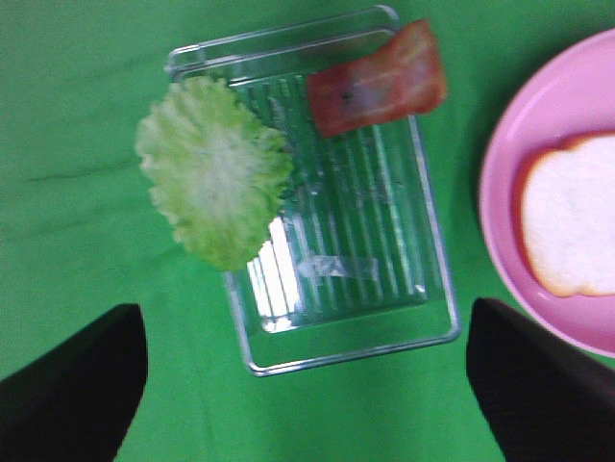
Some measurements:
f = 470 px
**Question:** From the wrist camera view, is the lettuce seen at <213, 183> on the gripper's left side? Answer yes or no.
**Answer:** Yes

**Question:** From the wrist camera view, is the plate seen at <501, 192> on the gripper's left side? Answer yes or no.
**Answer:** No

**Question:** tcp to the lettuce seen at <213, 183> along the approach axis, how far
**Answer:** Roughly 17 centimetres

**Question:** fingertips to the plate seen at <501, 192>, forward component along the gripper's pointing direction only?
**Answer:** Roughly 19 centimetres

